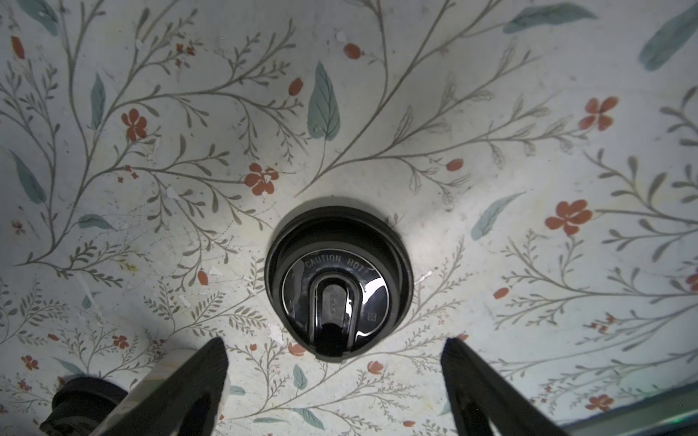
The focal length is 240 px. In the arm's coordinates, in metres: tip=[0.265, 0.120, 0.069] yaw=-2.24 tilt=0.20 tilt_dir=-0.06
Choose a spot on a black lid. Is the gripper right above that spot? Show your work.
Black lid: pixel (337, 282)
Going straight down, the gripper lands at: (348, 290)
Error right in the picture ≈ -0.007 m
Error up in the picture ≈ 0.004 m
Picture right, in the arm's axes = (cos(yaw), sin(yaw)) = (cos(-2.24), sin(-2.24)) = (-0.620, -0.784)
Picture up, in the arm's axes = (-sin(yaw), cos(yaw)) = (0.784, -0.620)
Move = error right × picture right + error up × picture up = -0.007 × (-0.620, -0.784) + 0.004 × (0.784, -0.620) = (0.007, 0.003) m
Goal = tip + move = (0.265, 0.120) + (0.007, 0.003) = (0.272, 0.123) m
Length of the move = √(0.007² + 0.003²) = 0.008 m
Lined up (within 0.02 m)? 0.008 < 0.02, so yes
